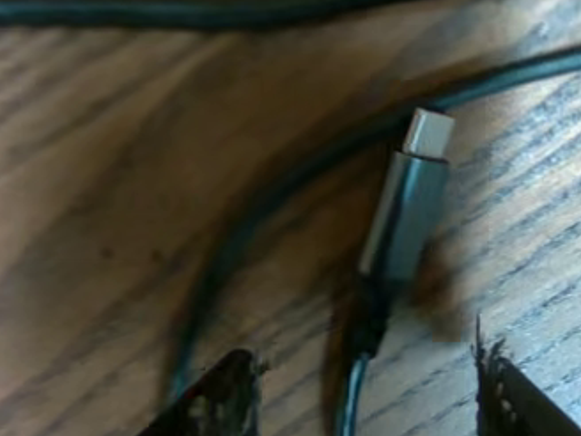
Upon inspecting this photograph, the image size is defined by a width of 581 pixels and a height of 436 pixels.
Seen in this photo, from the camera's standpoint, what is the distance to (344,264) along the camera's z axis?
0.103m

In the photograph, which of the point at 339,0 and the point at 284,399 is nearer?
the point at 339,0

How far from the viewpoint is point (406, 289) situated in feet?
0.334

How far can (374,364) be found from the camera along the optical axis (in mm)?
109

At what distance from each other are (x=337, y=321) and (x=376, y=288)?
0.014 meters

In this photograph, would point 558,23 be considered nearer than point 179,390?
Yes

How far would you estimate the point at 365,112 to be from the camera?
0.093m

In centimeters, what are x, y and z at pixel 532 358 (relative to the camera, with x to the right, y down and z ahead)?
(4.5, 2.6, 10.3)

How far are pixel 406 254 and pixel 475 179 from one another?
17 millimetres

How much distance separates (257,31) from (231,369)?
2.05 inches

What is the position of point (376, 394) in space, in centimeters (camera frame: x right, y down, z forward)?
(1.7, 3.4, 11.1)

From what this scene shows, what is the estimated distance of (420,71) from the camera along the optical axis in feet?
0.295

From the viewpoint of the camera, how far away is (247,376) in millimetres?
91

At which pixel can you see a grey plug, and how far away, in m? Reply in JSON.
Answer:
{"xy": [406, 202], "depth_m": 0.091}

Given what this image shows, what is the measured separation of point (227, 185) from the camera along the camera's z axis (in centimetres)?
10.1

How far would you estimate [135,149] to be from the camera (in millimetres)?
102

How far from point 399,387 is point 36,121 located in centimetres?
8.0
